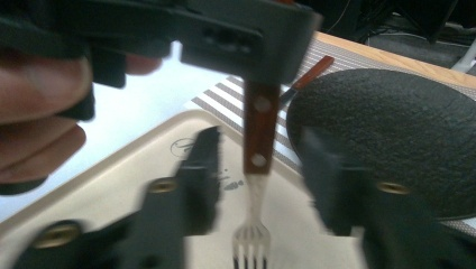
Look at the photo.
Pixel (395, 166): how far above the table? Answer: roughly 0.9 inches
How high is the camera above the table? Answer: roughly 8.6 inches
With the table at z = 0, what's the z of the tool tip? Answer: roughly 5.3 inches
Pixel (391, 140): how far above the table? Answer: roughly 0.9 inches
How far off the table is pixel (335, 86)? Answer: roughly 1.2 inches
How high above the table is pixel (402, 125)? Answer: roughly 1.0 inches
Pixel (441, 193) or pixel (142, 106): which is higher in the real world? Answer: pixel (441, 193)
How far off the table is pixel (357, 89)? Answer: roughly 1.1 inches
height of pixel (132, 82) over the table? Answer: roughly 0.0 inches
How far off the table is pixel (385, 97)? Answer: roughly 1.1 inches
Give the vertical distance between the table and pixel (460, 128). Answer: roughly 1.3 inches
